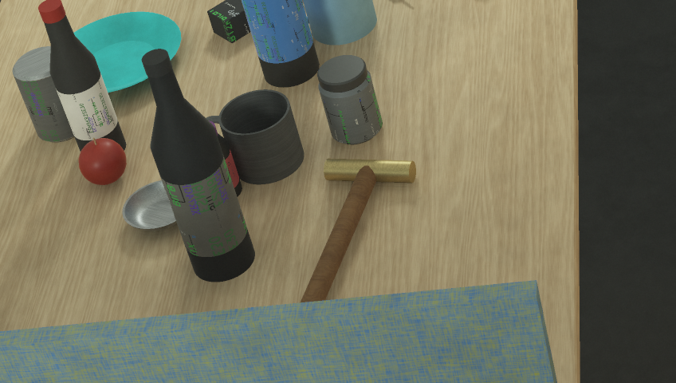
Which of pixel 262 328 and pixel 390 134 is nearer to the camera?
pixel 262 328

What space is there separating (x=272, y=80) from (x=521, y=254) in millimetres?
512

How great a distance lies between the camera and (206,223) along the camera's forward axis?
6.991 feet

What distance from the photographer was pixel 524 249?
211.5 cm

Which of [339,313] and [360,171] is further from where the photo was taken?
[360,171]

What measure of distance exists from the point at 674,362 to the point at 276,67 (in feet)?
3.497

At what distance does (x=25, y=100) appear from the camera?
2449 mm

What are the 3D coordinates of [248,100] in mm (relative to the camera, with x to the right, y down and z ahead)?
(-113, -114, 2338)

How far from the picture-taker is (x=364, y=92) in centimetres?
228.9

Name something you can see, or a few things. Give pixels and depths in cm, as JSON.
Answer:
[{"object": "bowl", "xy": [149, 208], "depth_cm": 231.8}, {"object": "bottle", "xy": [78, 80], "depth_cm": 233.9}]

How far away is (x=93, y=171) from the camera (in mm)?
2349

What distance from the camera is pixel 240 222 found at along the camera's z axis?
85.18 inches

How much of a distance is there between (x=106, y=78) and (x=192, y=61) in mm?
122

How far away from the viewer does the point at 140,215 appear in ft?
7.582

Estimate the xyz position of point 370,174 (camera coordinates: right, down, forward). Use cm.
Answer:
(3.9, -2.1, 224.5)

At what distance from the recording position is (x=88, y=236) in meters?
2.308

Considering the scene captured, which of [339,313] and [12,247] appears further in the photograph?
[12,247]

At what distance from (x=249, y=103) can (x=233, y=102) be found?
0.023 m
